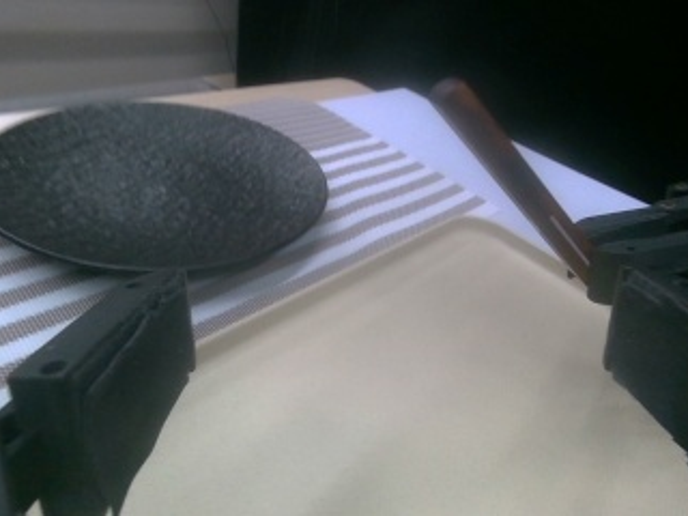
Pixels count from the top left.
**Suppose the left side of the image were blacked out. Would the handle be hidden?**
no

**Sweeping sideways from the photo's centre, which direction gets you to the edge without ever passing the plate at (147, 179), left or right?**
right

